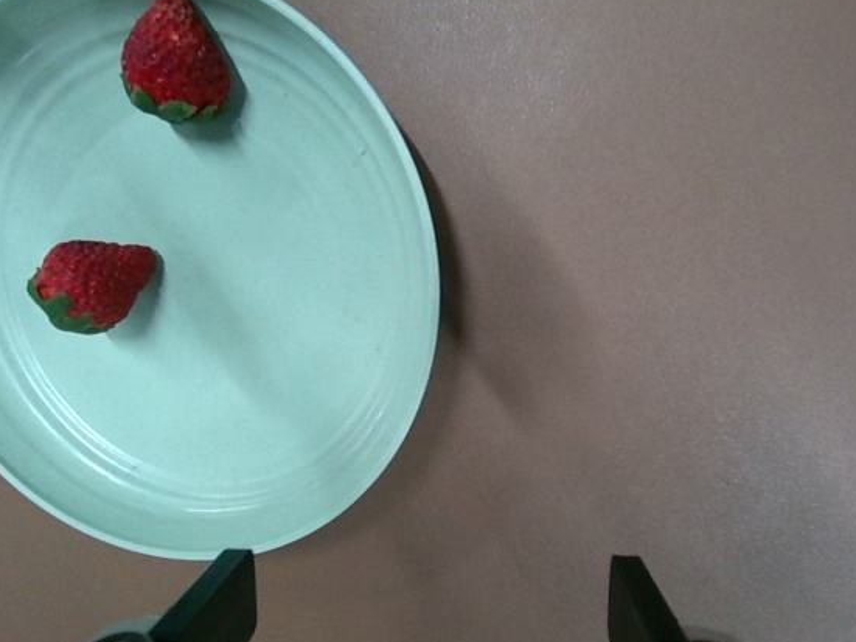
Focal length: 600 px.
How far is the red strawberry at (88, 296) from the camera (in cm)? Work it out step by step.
Real size ≈ 3.2 cm
Endpoints: (85, 333), (95, 242)
Size in the image = sqrt((95 - 85)^2 + (333 - 242)^2) = 92 px
Distance from the camera = focal length * real size / size in the image = 600 * 3.2 / 92 = 20.9 cm
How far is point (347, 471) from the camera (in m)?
0.211
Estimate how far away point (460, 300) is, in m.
0.211
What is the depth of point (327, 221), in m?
0.207
